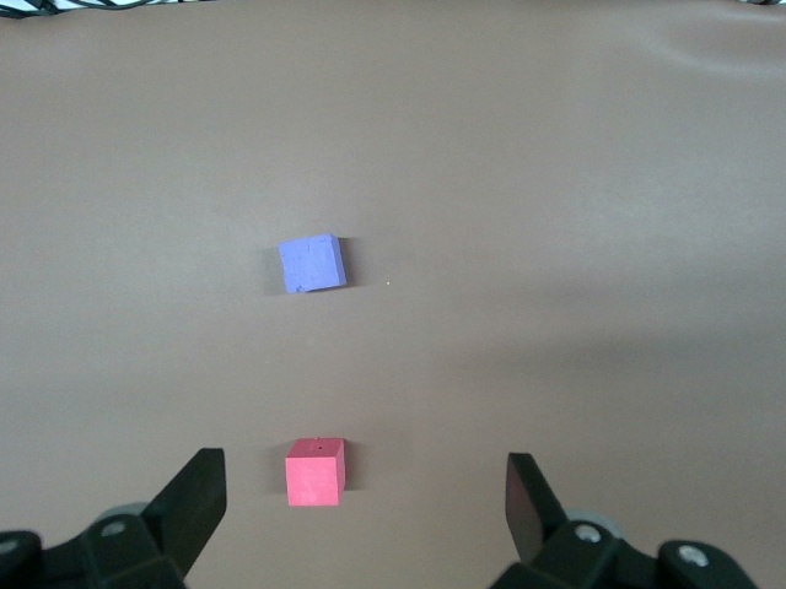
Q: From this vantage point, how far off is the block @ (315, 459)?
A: approximately 548 millimeters
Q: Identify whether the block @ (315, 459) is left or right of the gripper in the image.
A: left
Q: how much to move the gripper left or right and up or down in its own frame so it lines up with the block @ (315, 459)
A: left 85 millimeters, then down 155 millimeters
